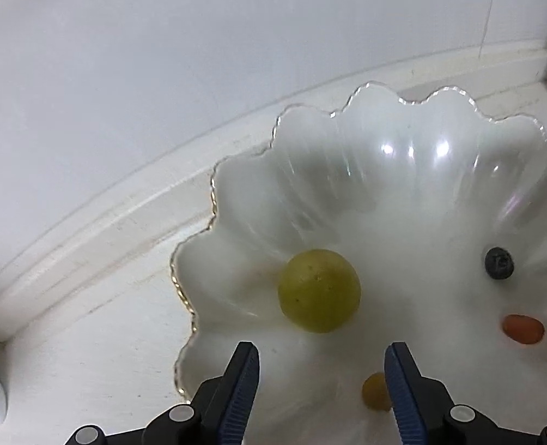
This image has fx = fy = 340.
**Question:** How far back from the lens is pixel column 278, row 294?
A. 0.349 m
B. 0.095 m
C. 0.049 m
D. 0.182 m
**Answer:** D. 0.182 m

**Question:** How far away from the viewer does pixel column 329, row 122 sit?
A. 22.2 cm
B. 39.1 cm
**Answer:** A. 22.2 cm

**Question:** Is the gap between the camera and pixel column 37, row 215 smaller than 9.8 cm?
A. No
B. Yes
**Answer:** A. No

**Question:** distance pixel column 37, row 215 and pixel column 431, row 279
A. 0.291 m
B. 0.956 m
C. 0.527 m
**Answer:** A. 0.291 m

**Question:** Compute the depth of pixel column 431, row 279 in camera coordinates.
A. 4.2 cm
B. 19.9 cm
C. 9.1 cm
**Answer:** B. 19.9 cm

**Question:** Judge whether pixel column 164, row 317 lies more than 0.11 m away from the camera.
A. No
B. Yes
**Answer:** B. Yes

